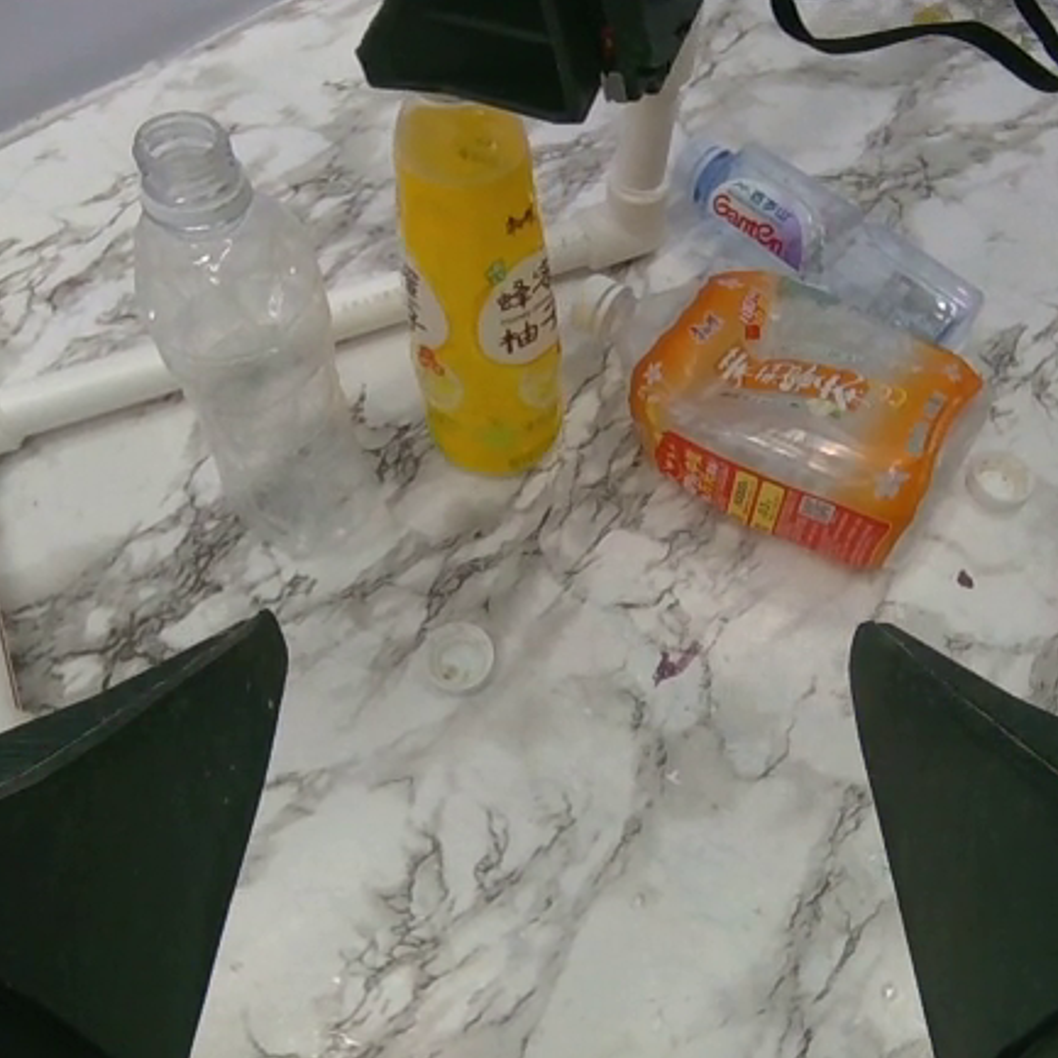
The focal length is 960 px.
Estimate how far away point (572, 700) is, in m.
0.418
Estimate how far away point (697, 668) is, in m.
0.429
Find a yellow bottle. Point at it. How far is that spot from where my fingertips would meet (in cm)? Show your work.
Where the fingertips would meet: pixel (565, 644), depth ≈ 14.9 cm
Yellow bottle: pixel (480, 277), depth ≈ 35.9 cm
Ahead = object depth - fingertip depth = 35.9 - 14.9 = 21.0 cm
Right of the fingertips ≈ -4.2 cm
Down from the fingertips ≈ -11.1 cm
Total distance = √(ahead² + right² + down²) = √(21.0² + (-4.2)² + (-11.1)²) = 24.1 cm
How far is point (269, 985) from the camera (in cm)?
35.8
